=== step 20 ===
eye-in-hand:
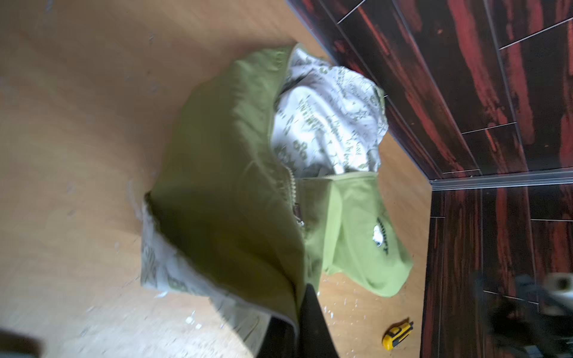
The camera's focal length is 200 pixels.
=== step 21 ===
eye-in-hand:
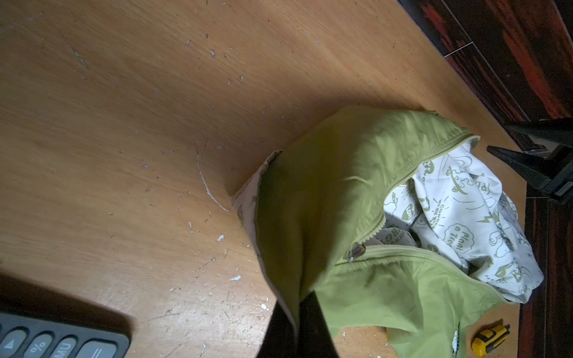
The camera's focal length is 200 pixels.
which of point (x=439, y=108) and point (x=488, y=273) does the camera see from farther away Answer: Point (x=439, y=108)
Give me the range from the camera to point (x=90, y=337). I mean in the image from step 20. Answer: Roughly 20.0 centimeters
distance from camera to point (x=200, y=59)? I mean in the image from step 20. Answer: Roughly 29.0 centimeters
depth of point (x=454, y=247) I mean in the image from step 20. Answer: Roughly 73.2 centimeters
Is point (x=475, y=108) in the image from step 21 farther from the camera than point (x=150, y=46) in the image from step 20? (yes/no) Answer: Yes
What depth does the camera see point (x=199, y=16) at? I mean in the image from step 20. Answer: Roughly 29.5 centimeters
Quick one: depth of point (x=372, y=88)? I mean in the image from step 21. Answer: Roughly 33.9 centimeters
